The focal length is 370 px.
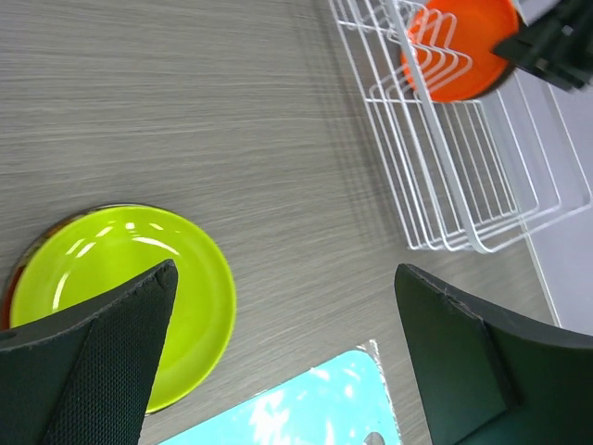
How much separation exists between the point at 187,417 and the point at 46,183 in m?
0.212

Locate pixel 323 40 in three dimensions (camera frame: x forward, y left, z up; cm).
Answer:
(46.9, -3.4, 23.9)

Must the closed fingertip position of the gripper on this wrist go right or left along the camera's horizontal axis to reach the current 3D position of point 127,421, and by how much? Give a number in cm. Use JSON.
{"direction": "left", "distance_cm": 4.6}

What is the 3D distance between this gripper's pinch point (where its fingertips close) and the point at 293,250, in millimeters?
223

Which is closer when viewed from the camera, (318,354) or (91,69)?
(91,69)

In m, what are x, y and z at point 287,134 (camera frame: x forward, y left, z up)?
(0.403, 0.011, 0.099)

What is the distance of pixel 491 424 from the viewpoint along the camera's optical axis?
8.1 cm

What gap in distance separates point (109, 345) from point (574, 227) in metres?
0.775

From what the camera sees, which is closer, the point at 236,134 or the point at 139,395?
the point at 139,395

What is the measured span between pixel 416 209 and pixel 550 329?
0.419m

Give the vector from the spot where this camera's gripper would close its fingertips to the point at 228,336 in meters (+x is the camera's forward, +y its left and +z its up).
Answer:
(0.141, 0.052, -0.071)

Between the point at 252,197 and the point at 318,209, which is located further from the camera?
the point at 318,209

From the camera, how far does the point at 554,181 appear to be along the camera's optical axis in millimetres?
654

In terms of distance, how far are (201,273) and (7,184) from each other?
0.504 ft

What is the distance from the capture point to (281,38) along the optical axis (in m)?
0.432

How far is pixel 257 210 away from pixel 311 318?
0.121 metres

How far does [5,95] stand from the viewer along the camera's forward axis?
27.3 cm

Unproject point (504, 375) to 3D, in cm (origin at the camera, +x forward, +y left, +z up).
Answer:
(7.6, -4.4, -3.2)

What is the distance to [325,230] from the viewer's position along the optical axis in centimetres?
40.0

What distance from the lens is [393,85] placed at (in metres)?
0.516

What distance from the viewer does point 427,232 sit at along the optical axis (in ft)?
1.595

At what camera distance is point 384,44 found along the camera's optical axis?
51.5 centimetres

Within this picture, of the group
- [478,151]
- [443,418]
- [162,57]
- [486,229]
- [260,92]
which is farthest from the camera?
[478,151]

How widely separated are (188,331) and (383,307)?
22.4 cm

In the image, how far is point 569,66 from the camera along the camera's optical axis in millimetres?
389

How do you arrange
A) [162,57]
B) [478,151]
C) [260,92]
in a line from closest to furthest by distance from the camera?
[162,57], [260,92], [478,151]

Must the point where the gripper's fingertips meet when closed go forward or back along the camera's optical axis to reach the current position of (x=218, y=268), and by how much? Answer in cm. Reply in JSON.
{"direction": "forward", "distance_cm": 15.3}
